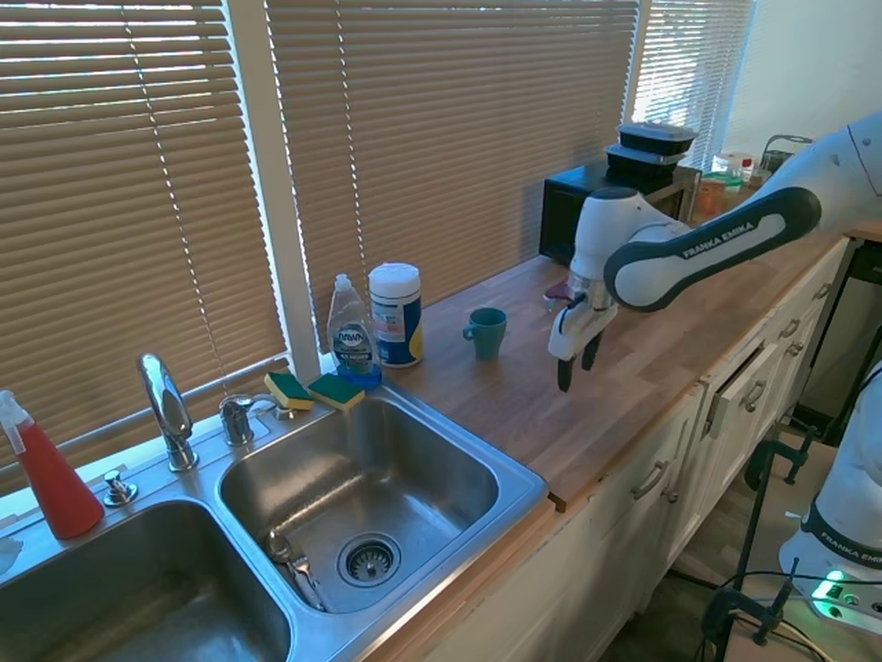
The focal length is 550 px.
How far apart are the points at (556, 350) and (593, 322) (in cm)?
8.9
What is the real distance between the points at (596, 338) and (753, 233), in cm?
37.2
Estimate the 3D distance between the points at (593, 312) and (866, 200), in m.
0.377
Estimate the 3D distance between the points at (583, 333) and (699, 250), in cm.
25.1
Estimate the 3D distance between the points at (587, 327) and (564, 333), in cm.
6.3
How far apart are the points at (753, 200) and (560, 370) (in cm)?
40.3
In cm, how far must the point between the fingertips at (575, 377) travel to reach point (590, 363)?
4.3
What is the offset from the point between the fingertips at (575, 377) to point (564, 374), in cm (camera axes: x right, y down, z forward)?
-3.2, -0.9, -5.6
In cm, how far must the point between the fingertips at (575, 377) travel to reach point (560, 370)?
6.9
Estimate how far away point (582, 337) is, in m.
0.901
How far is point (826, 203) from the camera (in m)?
0.631
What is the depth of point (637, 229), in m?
0.813
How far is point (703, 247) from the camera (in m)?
0.685
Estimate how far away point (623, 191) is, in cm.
82.0
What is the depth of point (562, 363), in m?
0.939
